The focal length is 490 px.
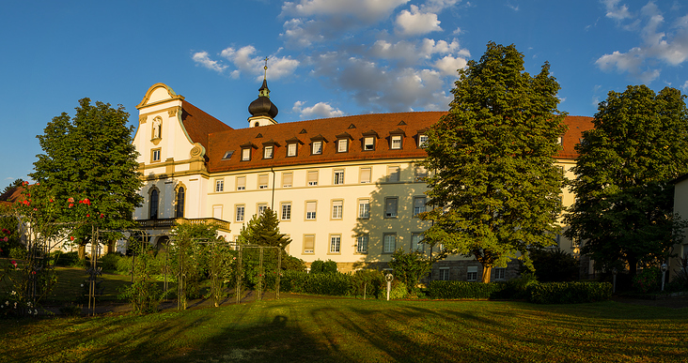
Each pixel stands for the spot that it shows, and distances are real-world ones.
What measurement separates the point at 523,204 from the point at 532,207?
661 mm

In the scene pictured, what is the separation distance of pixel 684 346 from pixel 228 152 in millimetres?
46382

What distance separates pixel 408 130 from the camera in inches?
1779

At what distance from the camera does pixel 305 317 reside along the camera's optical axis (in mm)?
16141

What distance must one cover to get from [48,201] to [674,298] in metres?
23.8

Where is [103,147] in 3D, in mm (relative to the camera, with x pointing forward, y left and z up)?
(39188, 19089, 2690)

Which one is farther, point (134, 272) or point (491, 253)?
point (491, 253)

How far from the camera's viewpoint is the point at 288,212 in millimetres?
45969

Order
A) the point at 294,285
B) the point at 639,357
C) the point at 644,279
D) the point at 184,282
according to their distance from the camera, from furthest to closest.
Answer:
the point at 294,285, the point at 644,279, the point at 184,282, the point at 639,357

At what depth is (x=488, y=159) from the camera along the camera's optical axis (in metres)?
25.8

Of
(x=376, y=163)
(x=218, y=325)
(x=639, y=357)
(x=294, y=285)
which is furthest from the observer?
(x=376, y=163)

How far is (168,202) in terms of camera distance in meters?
50.1

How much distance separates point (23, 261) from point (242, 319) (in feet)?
23.2

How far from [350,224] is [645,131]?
23.6 meters

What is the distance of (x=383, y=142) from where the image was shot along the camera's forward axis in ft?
147

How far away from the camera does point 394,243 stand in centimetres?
4153

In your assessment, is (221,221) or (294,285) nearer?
(294,285)

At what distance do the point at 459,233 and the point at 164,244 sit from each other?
46.7ft

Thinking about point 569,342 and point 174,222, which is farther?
point 174,222

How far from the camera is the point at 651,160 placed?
27328 millimetres

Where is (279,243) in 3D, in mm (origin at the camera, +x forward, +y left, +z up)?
(35344, 4616, -4447)

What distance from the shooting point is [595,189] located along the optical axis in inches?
1119

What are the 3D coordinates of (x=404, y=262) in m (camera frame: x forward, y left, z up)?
(27.66, -3.40, -4.53)
